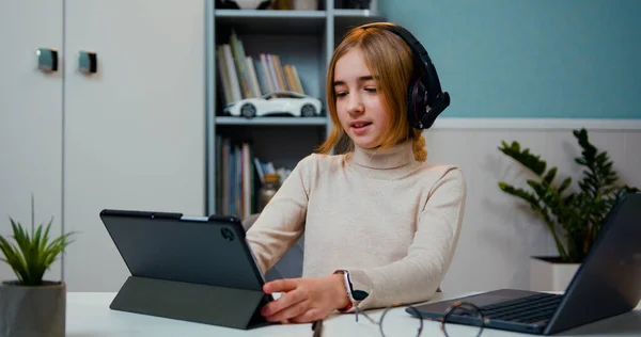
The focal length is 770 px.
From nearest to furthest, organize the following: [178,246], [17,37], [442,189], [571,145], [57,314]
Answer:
[57,314] < [178,246] < [442,189] < [17,37] < [571,145]

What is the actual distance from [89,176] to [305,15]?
904 millimetres

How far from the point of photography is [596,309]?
1.01 metres

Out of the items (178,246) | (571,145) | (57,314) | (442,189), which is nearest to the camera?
(57,314)

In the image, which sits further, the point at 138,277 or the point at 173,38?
the point at 173,38

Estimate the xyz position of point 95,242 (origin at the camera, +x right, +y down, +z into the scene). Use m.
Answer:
(-0.74, 0.24, 2.54)

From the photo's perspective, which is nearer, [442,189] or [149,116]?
[442,189]

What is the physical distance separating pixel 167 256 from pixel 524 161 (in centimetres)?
205

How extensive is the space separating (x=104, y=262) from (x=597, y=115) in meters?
1.94

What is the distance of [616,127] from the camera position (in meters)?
3.01

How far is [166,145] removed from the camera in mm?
2566

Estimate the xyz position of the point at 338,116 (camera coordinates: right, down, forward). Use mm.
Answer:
(33, -97, 1446)

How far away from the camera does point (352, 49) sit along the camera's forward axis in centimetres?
142

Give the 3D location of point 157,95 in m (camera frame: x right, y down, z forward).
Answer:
(-0.54, -0.24, 2.56)

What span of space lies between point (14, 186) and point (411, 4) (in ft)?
5.25

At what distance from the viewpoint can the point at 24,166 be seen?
8.30 ft

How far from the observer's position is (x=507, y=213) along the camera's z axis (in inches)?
117

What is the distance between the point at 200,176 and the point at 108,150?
31 centimetres

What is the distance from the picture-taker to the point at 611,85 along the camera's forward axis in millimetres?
3039

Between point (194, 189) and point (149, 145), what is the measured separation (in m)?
0.21

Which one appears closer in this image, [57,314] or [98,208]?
[57,314]

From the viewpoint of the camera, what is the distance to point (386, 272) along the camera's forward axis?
1145 millimetres

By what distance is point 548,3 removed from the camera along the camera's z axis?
303 cm
